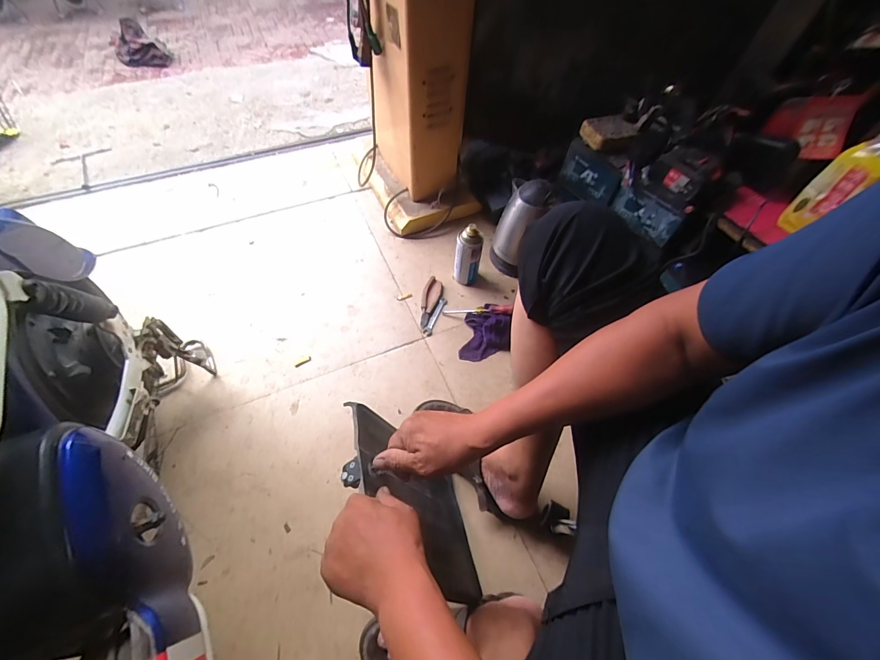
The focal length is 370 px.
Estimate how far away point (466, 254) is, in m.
0.923
